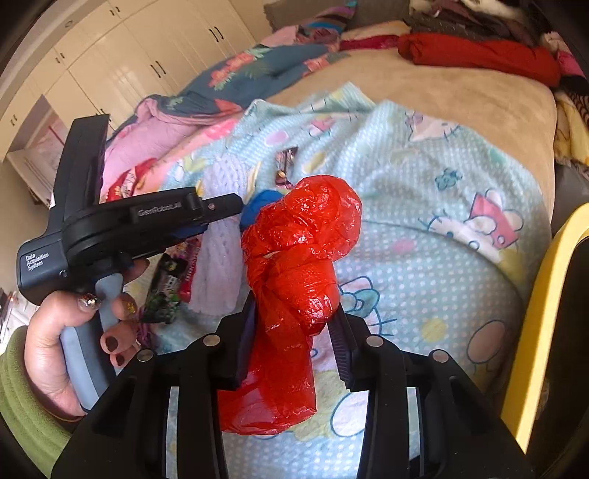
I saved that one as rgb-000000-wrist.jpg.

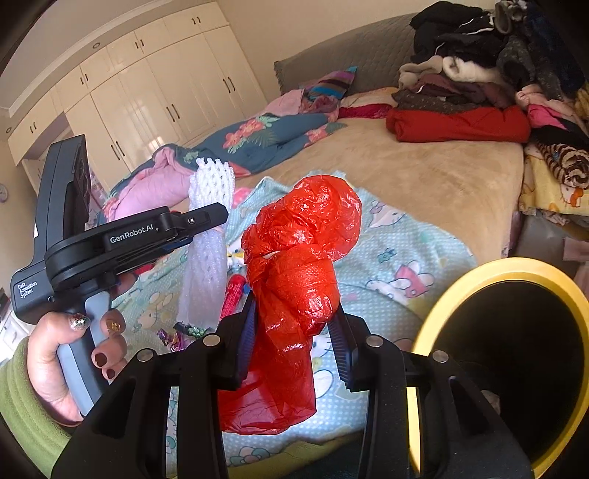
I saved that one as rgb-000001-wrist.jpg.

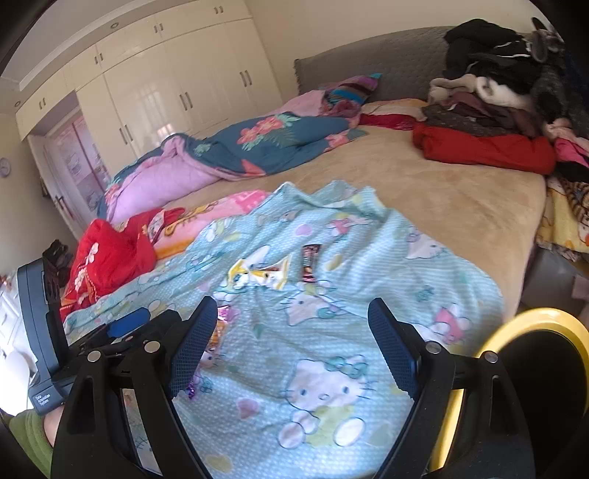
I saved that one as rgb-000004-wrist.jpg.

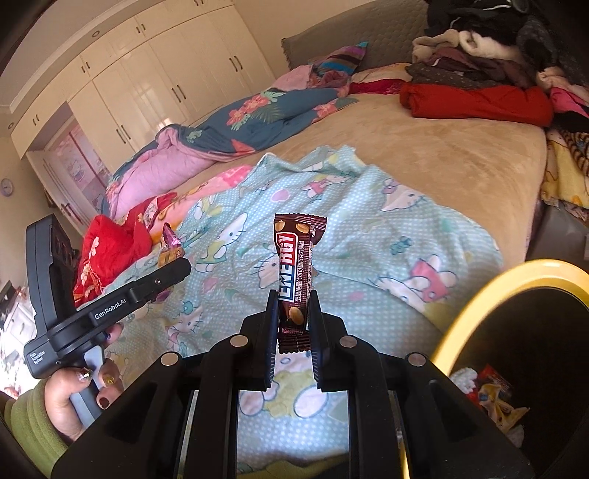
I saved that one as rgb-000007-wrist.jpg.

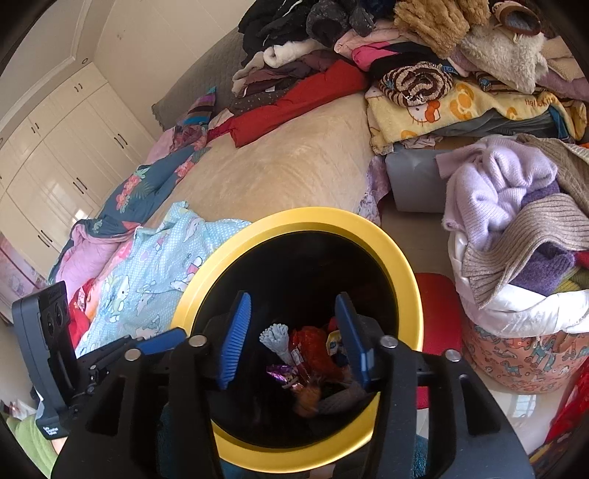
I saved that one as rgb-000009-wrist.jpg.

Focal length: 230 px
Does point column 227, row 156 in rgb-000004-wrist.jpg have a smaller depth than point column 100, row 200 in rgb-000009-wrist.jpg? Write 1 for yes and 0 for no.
1
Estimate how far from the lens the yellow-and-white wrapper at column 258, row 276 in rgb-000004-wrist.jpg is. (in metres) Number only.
0.359
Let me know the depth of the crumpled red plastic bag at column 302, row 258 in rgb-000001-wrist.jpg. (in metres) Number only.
0.104
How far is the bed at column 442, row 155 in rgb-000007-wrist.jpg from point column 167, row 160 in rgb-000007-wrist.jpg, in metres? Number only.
1.199
